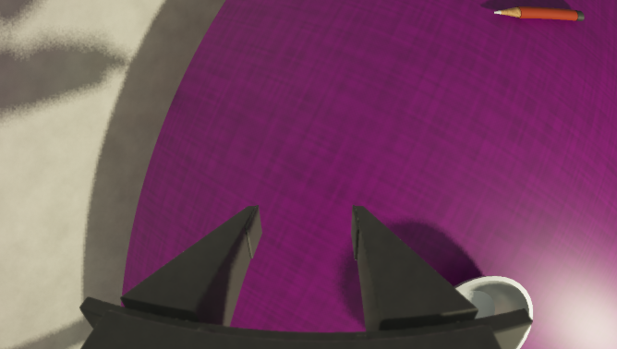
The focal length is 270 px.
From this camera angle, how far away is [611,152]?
128 millimetres

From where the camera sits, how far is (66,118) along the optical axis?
10.75 inches

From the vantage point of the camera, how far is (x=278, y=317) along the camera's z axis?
200 mm

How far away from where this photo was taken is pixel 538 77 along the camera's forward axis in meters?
0.15

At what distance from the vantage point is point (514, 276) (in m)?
0.15

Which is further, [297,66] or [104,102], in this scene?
[104,102]

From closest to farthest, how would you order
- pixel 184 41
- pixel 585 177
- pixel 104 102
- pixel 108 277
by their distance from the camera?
pixel 585 177 → pixel 104 102 → pixel 184 41 → pixel 108 277

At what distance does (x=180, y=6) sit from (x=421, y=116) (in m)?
0.42

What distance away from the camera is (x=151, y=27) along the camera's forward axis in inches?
13.36

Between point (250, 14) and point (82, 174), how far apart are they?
0.36 m

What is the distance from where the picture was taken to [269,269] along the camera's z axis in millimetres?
202

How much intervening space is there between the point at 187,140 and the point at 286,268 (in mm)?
136

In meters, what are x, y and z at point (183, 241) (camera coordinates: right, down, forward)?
(-0.113, 0.058, 0.223)

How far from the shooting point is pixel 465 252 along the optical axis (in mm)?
165

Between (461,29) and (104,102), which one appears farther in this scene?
(104,102)

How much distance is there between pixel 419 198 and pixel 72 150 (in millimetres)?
454

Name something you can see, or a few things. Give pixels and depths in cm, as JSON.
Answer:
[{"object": "pen", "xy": [543, 13], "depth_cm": 13.7}]

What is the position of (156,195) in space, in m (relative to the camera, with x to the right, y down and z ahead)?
(-0.144, 0.017, 0.231)
